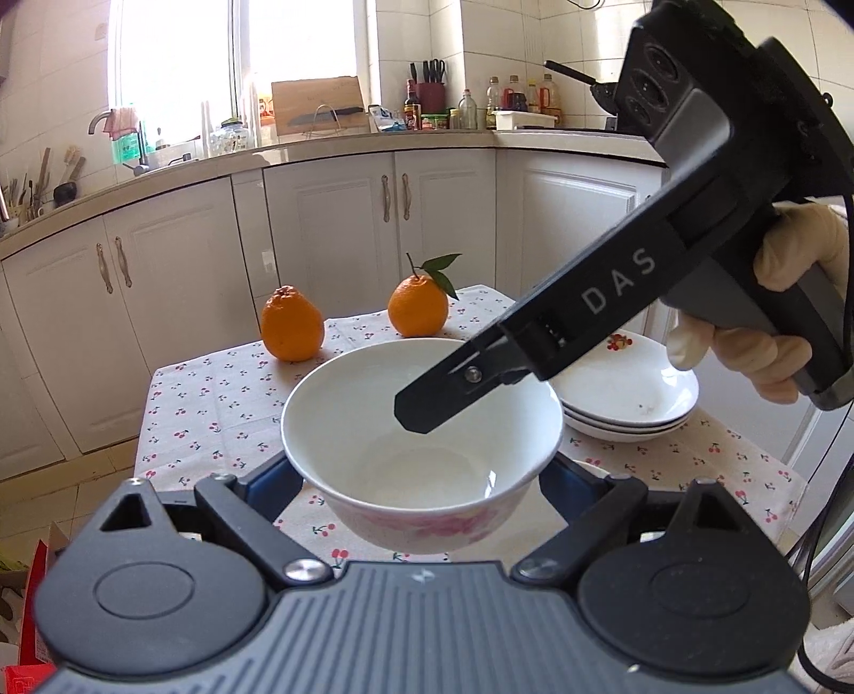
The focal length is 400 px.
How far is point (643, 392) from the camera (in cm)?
39.6
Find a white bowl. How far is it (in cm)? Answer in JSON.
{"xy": [410, 493], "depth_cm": 16.8}
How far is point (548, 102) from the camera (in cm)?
134.2
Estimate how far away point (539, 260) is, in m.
1.197
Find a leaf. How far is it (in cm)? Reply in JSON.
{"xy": [437, 263], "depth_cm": 48.2}
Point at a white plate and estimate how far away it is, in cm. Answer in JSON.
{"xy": [624, 381], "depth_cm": 42.1}
